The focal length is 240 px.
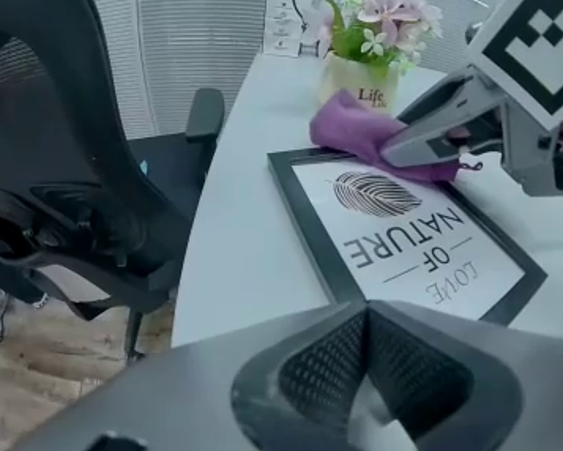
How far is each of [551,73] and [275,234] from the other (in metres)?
0.184

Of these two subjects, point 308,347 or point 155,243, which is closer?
point 308,347

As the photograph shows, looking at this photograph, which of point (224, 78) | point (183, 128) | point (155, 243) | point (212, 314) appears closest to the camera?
point (212, 314)

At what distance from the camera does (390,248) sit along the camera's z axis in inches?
5.77

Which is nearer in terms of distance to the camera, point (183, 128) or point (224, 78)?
point (224, 78)

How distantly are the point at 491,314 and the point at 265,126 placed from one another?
11.12 inches

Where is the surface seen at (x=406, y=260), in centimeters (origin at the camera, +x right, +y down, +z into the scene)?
(7.8, 2.5, 13.9)

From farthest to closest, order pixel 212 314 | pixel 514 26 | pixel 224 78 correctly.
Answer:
pixel 224 78, pixel 212 314, pixel 514 26

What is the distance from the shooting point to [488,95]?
8.8cm

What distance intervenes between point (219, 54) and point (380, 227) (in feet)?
4.647

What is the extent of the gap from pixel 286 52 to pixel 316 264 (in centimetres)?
65.5

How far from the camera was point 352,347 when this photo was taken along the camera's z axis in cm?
9.2

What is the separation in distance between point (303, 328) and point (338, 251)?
2.65 inches

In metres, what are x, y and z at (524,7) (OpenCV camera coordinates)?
(0.092, -0.090, 0.037)

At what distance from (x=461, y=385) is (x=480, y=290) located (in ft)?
0.351

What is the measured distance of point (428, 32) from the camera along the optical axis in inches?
7.77

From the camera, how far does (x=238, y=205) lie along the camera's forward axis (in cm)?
18.6

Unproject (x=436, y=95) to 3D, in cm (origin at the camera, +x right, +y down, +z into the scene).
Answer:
(13.2, -11.5, 15.9)

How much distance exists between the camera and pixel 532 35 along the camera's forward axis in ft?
0.138

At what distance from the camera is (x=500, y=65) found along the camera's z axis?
0.062m

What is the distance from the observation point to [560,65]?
0.040m

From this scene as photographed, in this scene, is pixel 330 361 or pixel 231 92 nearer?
pixel 330 361

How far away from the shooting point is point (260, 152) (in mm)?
237
